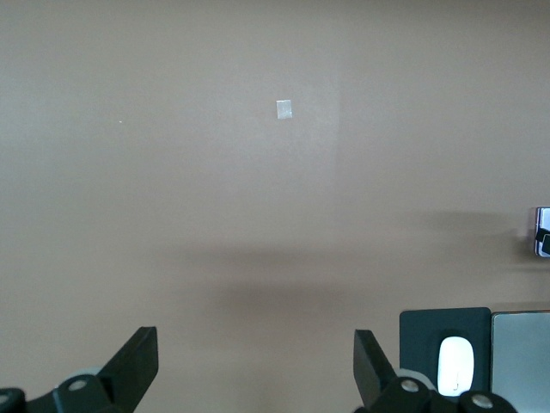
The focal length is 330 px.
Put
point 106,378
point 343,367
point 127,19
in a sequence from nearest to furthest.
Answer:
point 106,378 < point 127,19 < point 343,367

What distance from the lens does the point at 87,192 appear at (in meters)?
0.577

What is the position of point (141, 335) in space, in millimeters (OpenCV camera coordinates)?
(-57, 52, 137)

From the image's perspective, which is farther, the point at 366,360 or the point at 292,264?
the point at 292,264

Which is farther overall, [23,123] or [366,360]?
[23,123]

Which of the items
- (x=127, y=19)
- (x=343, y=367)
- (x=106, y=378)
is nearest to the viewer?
(x=106, y=378)

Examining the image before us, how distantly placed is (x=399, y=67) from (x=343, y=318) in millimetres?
439

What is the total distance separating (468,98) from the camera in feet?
1.800

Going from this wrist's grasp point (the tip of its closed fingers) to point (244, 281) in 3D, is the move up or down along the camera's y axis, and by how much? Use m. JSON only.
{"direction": "down", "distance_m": 0.064}

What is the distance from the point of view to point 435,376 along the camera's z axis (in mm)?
597

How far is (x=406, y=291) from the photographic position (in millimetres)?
585

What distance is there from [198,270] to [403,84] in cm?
47.0

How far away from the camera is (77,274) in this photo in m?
0.594

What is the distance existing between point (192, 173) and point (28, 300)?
1.254ft

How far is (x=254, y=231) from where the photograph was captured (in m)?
0.579

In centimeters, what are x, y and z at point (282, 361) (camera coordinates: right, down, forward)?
(0.8, 27.5, 60.3)

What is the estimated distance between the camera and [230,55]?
0.548 meters

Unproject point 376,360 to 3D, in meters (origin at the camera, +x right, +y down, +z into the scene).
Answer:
(0.036, 0.054, 0.120)

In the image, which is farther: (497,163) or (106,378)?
(497,163)

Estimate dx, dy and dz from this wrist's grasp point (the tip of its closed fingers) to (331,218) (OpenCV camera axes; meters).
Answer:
(0.103, -0.047, 0.411)

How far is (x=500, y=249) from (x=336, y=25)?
1.550 feet

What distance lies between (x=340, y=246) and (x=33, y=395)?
633 mm

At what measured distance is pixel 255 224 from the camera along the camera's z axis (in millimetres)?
578

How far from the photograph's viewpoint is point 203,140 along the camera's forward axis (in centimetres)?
56.5

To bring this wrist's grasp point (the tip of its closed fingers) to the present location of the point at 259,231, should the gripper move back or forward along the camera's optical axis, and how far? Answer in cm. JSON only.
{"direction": "forward", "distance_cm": 41.5}

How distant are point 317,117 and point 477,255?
36.6 cm

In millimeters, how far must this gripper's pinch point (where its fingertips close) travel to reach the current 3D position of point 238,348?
480
